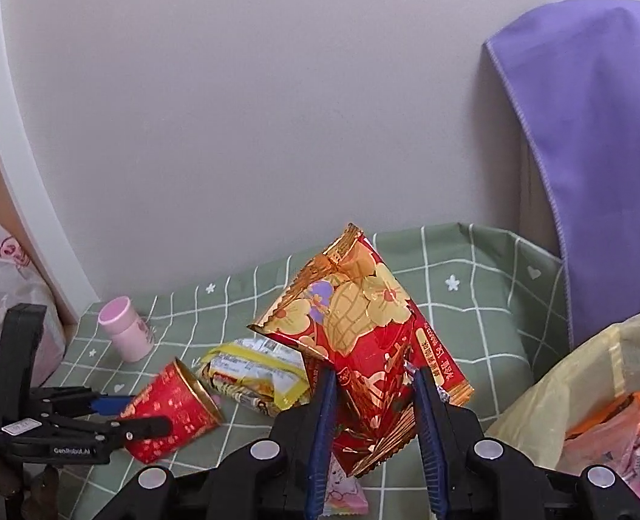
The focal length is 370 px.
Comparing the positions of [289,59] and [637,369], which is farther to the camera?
[289,59]

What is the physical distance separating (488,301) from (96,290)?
57.6cm

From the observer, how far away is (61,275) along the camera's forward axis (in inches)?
19.16

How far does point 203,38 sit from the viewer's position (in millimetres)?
308

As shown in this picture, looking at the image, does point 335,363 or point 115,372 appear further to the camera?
point 115,372

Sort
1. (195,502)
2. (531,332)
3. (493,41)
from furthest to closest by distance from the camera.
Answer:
(531,332) > (493,41) > (195,502)

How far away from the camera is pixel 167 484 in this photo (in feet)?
0.211

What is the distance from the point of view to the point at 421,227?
1.139 feet

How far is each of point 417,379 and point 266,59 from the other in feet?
1.028

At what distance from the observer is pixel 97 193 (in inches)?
17.21

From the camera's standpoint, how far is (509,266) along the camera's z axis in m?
0.313

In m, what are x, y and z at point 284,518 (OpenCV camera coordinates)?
(-0.009, 0.051, 0.062)

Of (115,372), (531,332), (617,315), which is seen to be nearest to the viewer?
(617,315)

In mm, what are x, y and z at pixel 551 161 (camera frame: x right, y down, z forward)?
(174, -80, 241)

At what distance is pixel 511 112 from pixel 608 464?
289 millimetres

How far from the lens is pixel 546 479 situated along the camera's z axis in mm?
59

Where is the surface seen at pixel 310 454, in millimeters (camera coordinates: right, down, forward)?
(-3, 43, 76)

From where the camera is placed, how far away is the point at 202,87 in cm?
33.6

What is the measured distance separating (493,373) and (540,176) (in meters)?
0.161

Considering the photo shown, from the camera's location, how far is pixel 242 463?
0.072 m

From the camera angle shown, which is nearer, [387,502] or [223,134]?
[387,502]

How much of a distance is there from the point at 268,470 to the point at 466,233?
0.308 metres

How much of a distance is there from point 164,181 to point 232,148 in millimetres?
101
